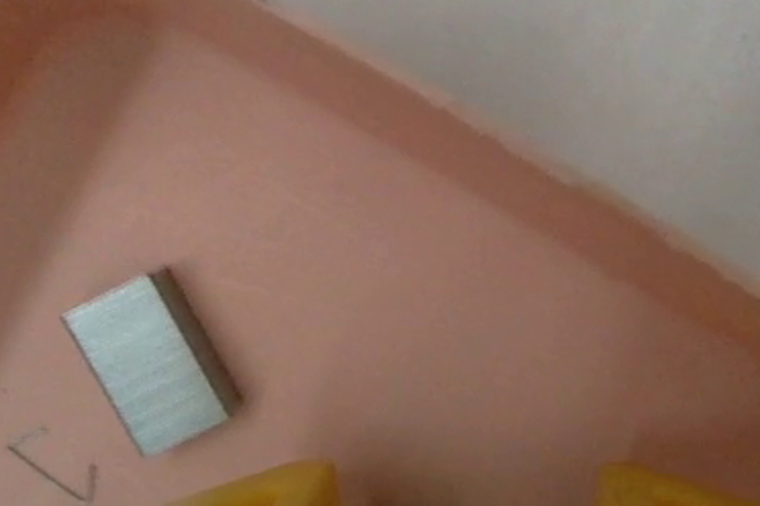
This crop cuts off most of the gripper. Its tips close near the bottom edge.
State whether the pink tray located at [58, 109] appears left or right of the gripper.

I'd say left.

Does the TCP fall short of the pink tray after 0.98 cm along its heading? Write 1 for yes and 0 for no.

1

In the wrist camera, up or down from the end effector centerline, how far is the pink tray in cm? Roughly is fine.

That's 4 cm up, gripper frame.

